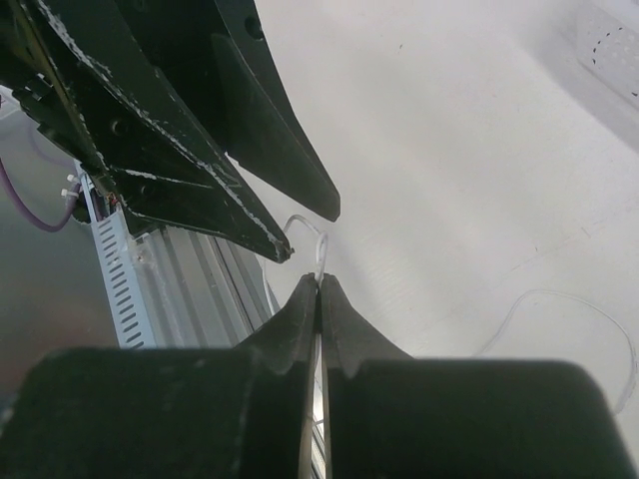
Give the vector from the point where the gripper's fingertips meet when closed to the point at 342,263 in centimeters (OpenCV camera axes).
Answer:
(2.3, 0.1, 22.7)

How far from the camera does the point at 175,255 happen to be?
1.403ft

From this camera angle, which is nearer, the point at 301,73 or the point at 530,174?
the point at 530,174

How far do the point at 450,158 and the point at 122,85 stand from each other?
13.39 inches

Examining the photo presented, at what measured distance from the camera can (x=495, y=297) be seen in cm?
33.1

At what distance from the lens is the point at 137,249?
44.1 centimetres

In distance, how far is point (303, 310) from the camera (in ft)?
0.355

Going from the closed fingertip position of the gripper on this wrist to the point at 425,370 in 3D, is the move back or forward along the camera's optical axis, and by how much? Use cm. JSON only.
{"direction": "back", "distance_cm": 11.6}

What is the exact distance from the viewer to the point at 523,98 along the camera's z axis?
40.7cm

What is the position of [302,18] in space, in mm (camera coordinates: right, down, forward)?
(-27, -321, 549)

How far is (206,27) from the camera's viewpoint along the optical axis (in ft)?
0.501

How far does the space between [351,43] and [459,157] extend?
8.92 inches

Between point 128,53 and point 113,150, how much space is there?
0.041 m

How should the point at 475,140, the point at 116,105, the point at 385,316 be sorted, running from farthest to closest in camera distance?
the point at 475,140 → the point at 385,316 → the point at 116,105

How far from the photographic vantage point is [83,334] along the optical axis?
411 mm

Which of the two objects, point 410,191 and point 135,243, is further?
point 135,243

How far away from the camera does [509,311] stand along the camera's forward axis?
0.324 m

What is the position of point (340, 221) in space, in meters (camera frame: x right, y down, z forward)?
(0.020, -0.024, 0.396)

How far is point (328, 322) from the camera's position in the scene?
10.0 cm

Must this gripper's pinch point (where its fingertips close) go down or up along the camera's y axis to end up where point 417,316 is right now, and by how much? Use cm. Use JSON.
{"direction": "down", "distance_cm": 4.5}

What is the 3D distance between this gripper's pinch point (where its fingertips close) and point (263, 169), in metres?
0.068

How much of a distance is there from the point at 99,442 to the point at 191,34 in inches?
6.19

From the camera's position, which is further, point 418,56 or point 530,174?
point 418,56

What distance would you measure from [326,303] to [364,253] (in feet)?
0.862

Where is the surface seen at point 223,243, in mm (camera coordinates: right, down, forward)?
(-106, -1, 422)

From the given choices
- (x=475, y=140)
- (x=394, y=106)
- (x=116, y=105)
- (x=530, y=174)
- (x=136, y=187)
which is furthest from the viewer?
(x=394, y=106)

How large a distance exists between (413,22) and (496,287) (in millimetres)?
359
